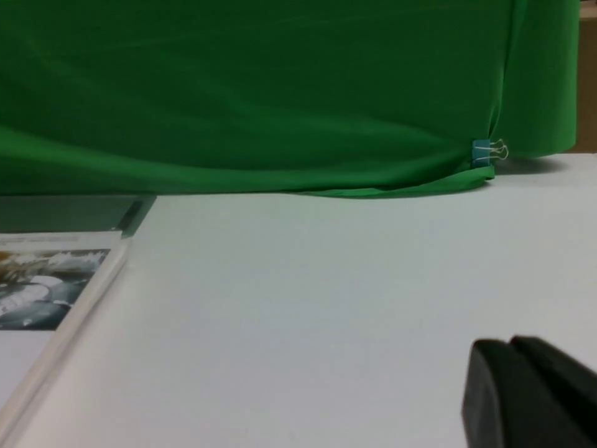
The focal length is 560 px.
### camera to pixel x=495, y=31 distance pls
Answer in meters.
around 0.544 meters

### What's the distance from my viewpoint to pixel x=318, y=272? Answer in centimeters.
around 47.8 centimeters

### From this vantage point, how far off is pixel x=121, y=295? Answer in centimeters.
around 46.3 centimeters

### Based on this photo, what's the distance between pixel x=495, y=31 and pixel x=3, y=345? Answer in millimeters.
around 494 millimeters

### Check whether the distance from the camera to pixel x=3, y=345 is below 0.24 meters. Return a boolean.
false

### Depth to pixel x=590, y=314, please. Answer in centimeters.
around 40.7 centimeters

